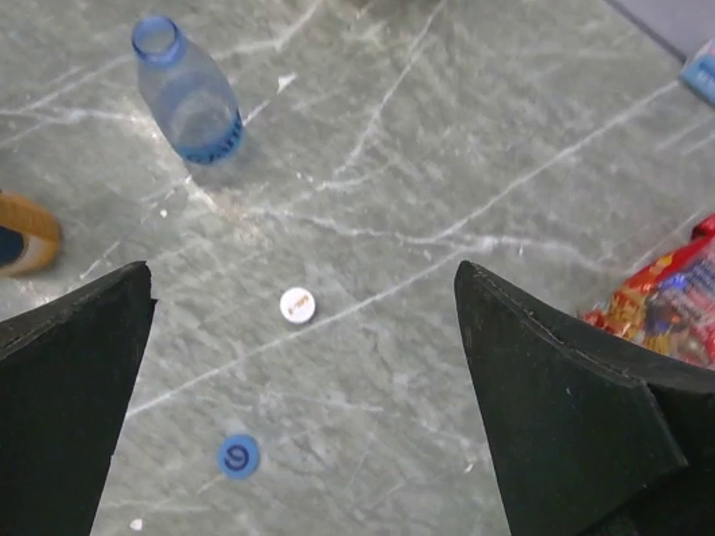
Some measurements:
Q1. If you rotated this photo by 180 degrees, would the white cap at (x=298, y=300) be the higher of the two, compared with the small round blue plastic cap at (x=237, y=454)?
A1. no

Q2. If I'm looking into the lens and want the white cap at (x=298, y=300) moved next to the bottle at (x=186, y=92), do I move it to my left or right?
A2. right

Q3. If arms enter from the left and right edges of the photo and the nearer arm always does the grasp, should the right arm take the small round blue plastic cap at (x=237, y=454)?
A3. no

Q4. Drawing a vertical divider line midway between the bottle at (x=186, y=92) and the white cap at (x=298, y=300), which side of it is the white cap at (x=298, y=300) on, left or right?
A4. right

